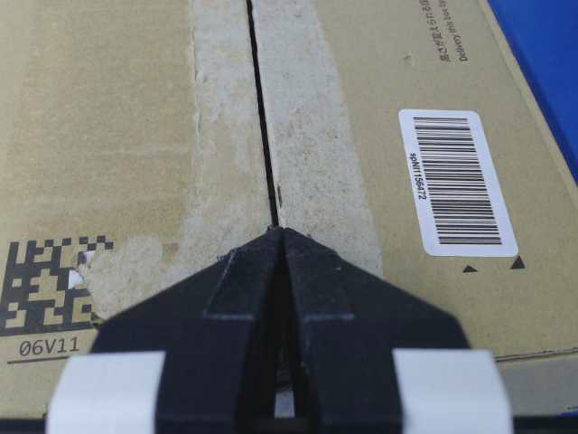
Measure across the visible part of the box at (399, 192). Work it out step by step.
Real size ≈ 9.4 cm
Opposite edges: (279, 208), (568, 171)
Size in pixels = √((568 - 279)² + (208 - 171)²) = 291 px
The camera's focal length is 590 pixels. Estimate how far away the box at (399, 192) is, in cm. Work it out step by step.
Distance from the camera = focal length · real size / size in pixels = 590 · 9.4 / 291 = 19.1 cm
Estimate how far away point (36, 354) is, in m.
0.146
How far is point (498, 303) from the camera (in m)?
0.161
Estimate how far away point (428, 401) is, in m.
0.077
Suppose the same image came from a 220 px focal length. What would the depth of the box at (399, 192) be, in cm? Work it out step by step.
Distance from the camera = focal length · real size / size in pixels = 220 · 9.4 / 291 = 7.1 cm
